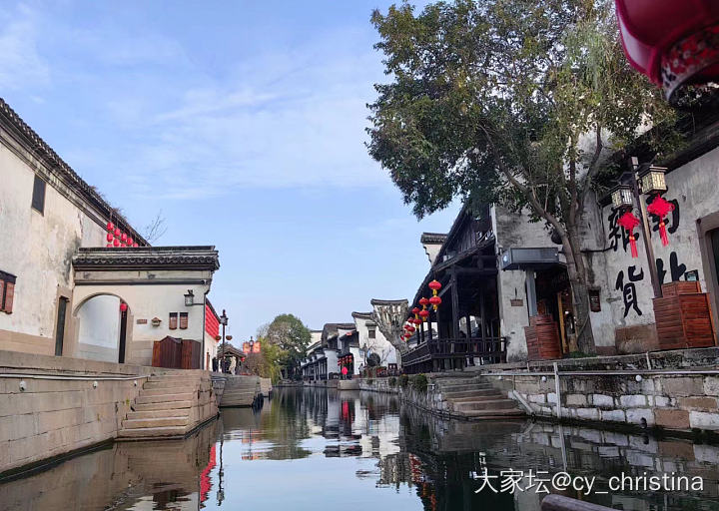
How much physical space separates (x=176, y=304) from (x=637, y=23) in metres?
17.8

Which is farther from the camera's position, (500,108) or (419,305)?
(419,305)

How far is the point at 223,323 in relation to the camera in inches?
1061

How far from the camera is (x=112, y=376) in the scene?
32.5 feet

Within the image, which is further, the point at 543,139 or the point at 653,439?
the point at 543,139

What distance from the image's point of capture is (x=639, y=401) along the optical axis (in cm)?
796

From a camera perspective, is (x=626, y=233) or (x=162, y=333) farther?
(x=162, y=333)

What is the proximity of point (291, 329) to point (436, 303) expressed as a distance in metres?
56.5

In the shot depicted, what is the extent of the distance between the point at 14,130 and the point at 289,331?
59.7m

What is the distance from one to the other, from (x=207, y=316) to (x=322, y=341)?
121 ft

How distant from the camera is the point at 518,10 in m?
11.7

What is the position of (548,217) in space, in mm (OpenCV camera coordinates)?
(3973, -807, 11164)

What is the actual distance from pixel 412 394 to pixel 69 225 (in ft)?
42.5

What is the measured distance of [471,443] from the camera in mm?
8125

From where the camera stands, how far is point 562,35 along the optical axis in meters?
11.5

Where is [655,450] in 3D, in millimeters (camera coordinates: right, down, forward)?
(3573, 2356, 6418)

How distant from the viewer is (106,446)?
9.12 meters

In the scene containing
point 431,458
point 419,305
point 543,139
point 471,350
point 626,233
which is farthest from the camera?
point 419,305

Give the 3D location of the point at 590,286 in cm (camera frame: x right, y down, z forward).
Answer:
(617, 84, 1419)

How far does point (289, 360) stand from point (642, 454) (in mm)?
68266

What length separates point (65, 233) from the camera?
17.2 metres

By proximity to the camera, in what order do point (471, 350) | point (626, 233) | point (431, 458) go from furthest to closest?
point (471, 350) > point (626, 233) > point (431, 458)

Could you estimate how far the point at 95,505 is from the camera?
491 cm
